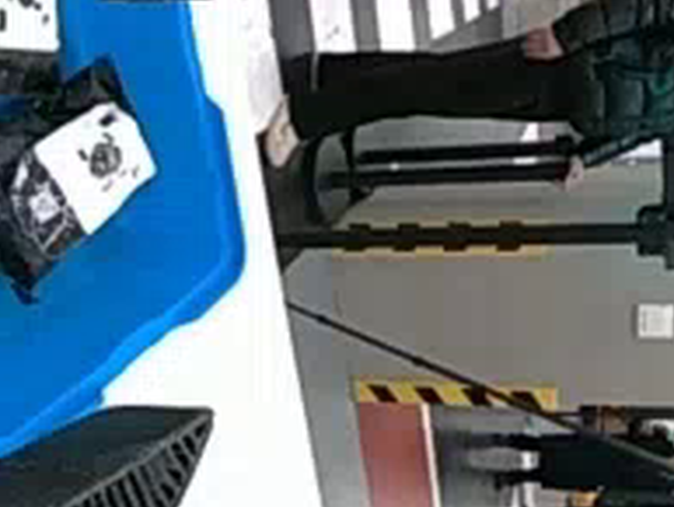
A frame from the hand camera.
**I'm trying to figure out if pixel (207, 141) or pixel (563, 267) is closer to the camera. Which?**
Pixel (207, 141).

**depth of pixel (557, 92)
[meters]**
2.24 m.

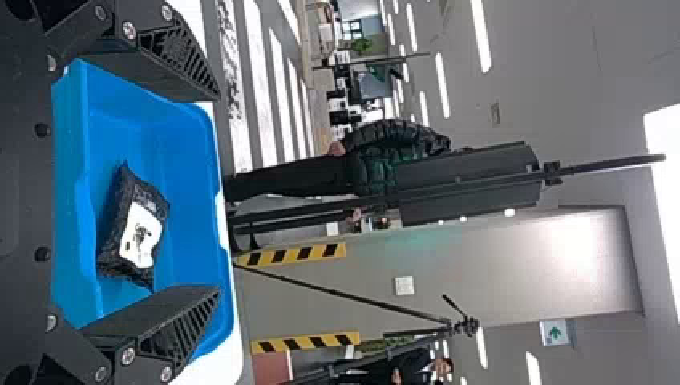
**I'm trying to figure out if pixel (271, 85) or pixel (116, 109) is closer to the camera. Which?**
Pixel (116, 109).

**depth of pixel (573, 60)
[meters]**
2.80 m.

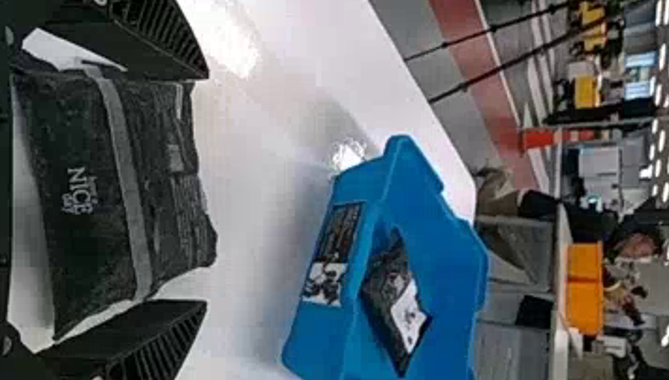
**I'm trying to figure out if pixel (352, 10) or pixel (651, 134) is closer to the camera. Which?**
Pixel (352, 10).

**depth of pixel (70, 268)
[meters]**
0.20 m.

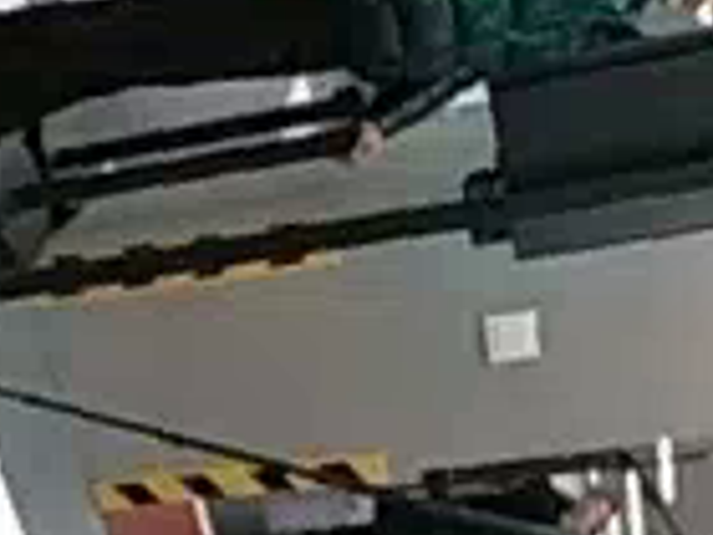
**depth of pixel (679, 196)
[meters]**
1.81 m.

